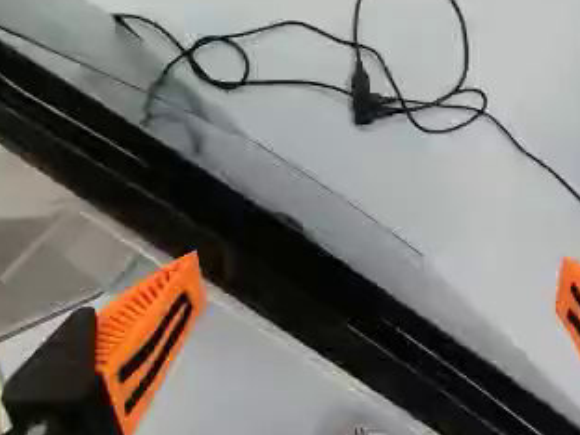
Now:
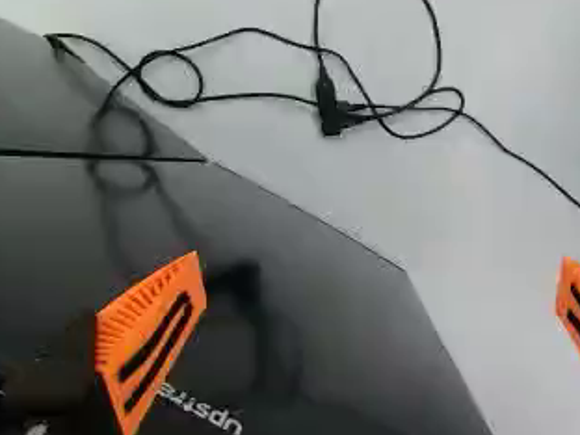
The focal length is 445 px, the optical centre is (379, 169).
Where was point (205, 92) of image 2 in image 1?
[250, 76]
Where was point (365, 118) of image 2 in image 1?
[395, 110]
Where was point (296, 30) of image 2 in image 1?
[337, 26]
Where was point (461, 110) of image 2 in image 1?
[484, 110]
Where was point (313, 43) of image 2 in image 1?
[352, 39]
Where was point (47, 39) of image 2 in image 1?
[112, 17]
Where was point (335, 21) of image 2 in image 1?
[373, 21]
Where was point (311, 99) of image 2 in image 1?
[347, 90]
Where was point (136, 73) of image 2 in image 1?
[189, 54]
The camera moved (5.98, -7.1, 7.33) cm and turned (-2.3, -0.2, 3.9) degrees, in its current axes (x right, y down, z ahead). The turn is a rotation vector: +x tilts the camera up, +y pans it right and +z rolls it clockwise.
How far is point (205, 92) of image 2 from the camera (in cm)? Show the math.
Same point in image 1: (250, 76)
Lens distortion: small
With the camera's turn undone = (250, 76) rotated by (2.3, 0.2, -3.9) degrees = (244, 66)
Shift in x = 244 - 205 = 39 px
Pixels from centre = 244 - 379 = -135 px
Depth = (focal length * move right - pixels from centre * move ahead) / shift = (445 * 5.98 - (-135) * 7.33) / 39 = (2661.1 - (-989.55)) / 39 = 3650.65 / 39 = 93.6 cm
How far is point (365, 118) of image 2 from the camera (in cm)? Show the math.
Same point in image 1: (395, 110)
Lens distortion: small
With the camera's turn undone = (395, 110) rotated by (2.3, 0.2, -3.9) degrees = (392, 91)
Shift in x = 392 - 365 = 27 px
Pixels from centre = 392 - 379 = 13 px
Depth = (focal length * move right - pixels from centre * move ahead) / shift = (445 * 5.98 - 13 * 7.33) / 27 = (2661.1 - 95.29) / 27 = 2565.81 / 27 = 95.0 cm
